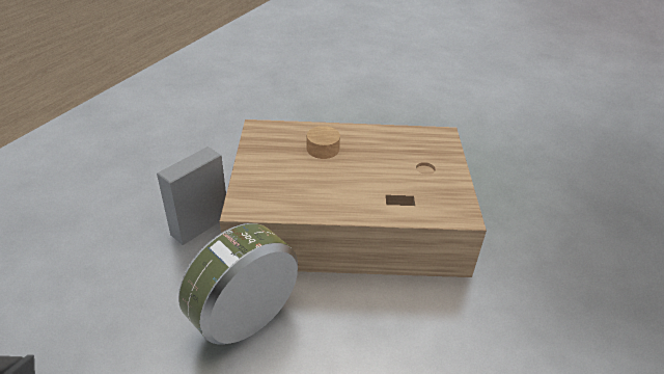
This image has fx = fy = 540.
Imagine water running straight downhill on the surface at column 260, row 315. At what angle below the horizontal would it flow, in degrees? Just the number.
90

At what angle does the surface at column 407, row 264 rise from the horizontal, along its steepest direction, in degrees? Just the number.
90

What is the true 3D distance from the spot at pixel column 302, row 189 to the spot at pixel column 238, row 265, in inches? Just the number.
4.6

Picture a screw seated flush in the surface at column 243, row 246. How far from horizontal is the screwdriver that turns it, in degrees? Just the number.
88

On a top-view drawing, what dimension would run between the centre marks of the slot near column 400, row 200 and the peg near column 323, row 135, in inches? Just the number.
3.7

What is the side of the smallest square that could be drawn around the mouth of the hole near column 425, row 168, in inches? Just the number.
0.7

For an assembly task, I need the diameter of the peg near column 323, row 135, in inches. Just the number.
1.2

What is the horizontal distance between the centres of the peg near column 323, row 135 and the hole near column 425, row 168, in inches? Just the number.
3.7

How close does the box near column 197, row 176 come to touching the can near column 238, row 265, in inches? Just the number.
3.2

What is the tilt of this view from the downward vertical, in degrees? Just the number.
50

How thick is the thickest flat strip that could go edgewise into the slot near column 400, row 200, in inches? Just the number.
0.5

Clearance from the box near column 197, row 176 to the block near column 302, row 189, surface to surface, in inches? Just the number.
0.3

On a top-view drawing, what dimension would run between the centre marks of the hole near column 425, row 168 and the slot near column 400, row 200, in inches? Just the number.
2.0

